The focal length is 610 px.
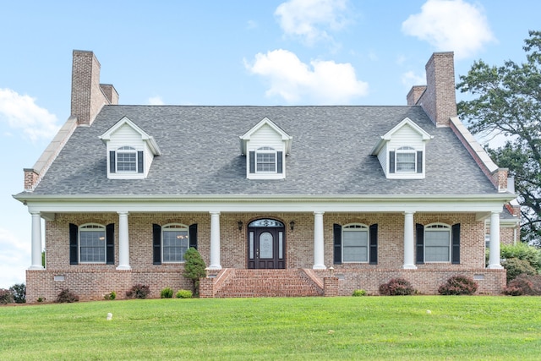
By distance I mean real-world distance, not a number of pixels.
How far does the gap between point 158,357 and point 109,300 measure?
11.8m

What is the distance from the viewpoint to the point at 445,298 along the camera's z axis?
19.9m

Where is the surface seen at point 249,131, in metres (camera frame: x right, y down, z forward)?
(-0.90, -2.13, 26.55)

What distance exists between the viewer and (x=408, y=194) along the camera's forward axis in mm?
25562

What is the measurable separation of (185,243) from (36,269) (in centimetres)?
625

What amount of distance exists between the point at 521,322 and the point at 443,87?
1739 cm

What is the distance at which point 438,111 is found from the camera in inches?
1206

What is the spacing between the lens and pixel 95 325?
50.2 feet

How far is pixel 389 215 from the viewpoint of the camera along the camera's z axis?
27188 millimetres

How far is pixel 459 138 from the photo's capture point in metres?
29.4

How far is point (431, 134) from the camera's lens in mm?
29922

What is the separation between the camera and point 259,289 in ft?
73.0

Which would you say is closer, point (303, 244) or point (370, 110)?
point (303, 244)

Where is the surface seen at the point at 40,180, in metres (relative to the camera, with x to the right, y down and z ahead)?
(-9.84, 0.00, 26.06)

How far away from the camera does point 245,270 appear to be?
2441 cm

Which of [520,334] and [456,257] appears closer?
[520,334]

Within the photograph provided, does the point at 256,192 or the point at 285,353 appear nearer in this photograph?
the point at 285,353

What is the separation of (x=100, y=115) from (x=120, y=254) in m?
9.06

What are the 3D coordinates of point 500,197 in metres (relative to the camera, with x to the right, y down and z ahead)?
(9.53, 0.70, 25.33)

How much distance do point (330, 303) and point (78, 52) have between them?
20.0 m

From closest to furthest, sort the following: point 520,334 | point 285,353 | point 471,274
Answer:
point 285,353, point 520,334, point 471,274

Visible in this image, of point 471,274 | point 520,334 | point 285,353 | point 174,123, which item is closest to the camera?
point 285,353

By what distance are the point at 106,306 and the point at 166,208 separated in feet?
23.2
